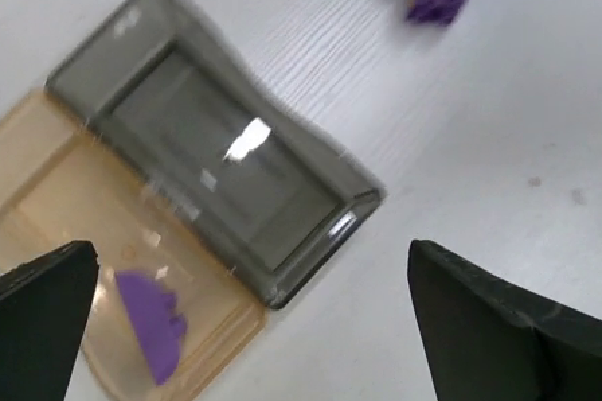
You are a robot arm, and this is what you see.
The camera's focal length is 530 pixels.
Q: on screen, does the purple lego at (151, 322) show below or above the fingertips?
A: In the camera image, the purple lego at (151, 322) is below the fingertips.
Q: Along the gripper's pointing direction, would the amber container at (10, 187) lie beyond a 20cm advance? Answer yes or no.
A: no
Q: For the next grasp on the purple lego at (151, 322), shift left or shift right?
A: Left, no doubt.
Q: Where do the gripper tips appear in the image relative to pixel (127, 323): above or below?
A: The gripper tips appear above pixel (127, 323) in the image.
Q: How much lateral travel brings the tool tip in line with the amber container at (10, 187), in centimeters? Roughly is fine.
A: 14cm left, more or less.
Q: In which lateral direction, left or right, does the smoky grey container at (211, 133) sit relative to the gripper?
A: The answer is left.
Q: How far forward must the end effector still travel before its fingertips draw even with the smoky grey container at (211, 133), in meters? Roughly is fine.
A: Around 0.15m forward.
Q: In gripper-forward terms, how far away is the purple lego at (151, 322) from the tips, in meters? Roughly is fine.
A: Something like 0.04m.
